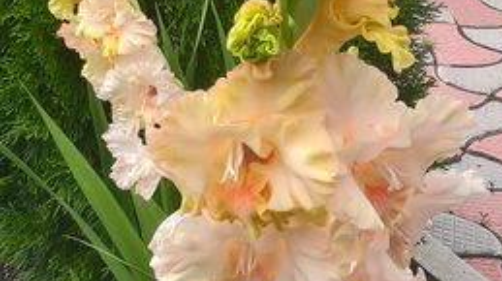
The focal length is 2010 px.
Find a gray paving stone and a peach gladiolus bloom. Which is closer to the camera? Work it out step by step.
Gray paving stone: pixel (501, 74), depth ≈ 340.6 cm
Peach gladiolus bloom: pixel (251, 142), depth ≈ 115.6 cm
Comparison: 115.6 < 340.6
Closer: peach gladiolus bloom
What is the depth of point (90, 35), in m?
1.412
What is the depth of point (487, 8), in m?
3.758
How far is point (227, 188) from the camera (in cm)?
117.7
